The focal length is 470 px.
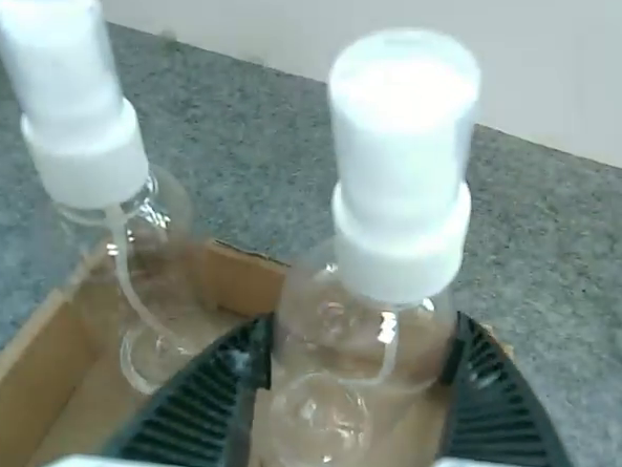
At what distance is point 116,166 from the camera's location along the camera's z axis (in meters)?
0.102

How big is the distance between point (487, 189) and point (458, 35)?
0.090 meters

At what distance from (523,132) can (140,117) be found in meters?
0.235

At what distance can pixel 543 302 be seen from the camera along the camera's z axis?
8.70 inches

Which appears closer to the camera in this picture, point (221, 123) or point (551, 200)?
point (551, 200)

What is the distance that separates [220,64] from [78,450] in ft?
0.804

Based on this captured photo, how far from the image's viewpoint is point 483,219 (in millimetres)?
250

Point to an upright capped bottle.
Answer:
(389, 246)

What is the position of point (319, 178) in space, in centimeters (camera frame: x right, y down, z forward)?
(0.5, -3.0, 26.2)

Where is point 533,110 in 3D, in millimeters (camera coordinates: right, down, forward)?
(136, -75, 284)

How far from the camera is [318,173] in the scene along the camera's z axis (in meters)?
0.265

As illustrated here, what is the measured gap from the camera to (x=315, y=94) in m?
0.308

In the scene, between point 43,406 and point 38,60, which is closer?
point 38,60

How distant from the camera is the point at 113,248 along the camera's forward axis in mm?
123

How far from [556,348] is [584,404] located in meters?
0.025

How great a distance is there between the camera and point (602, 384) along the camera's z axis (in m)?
0.197

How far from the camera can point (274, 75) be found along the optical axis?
319 millimetres

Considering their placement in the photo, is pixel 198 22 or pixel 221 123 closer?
pixel 221 123
